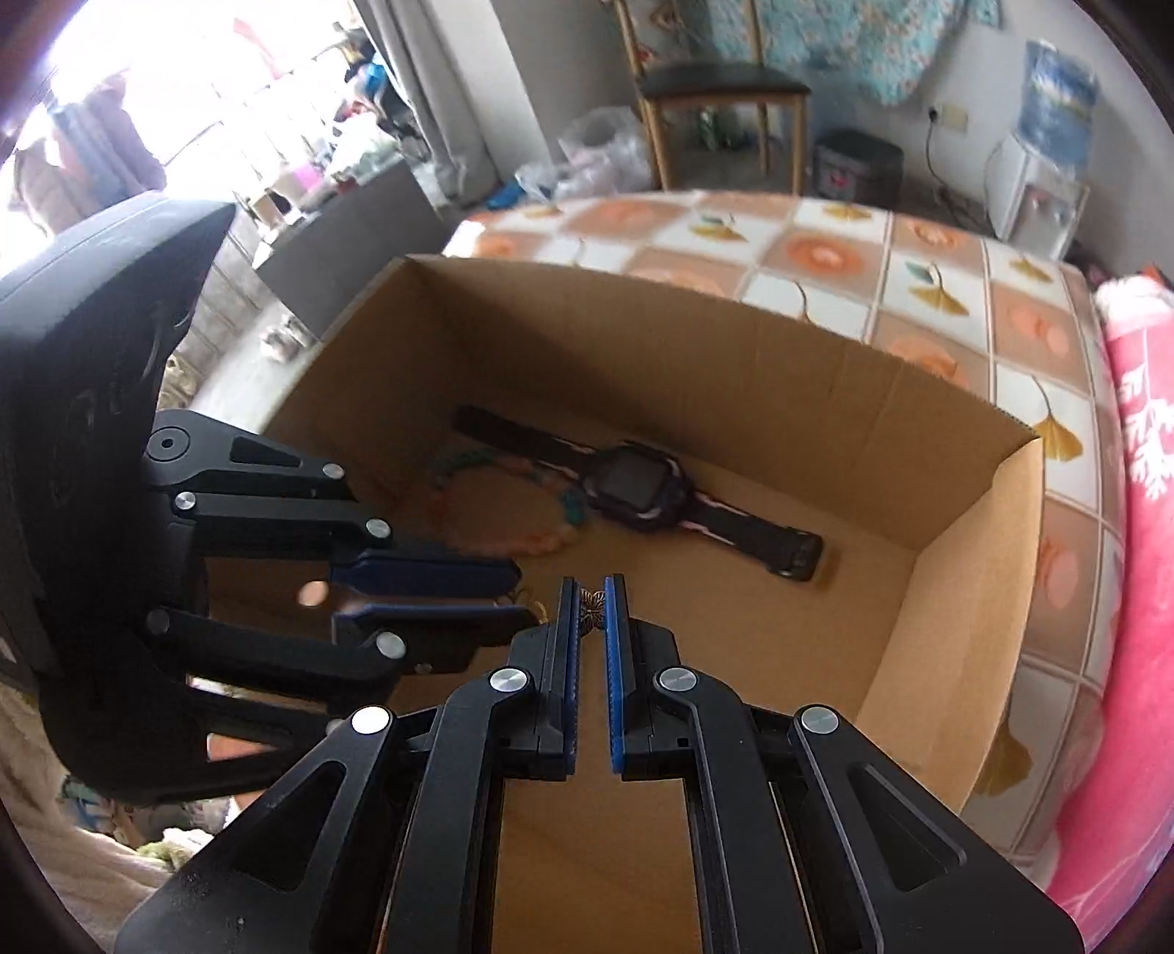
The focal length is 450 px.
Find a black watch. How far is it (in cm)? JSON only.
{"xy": [637, 485], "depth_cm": 21.8}
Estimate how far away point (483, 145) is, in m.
1.224
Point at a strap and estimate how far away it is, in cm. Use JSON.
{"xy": [483, 425], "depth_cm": 27.4}
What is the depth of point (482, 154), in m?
1.247
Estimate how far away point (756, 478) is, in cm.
21.5
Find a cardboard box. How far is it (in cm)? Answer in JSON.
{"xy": [800, 425], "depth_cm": 16.6}
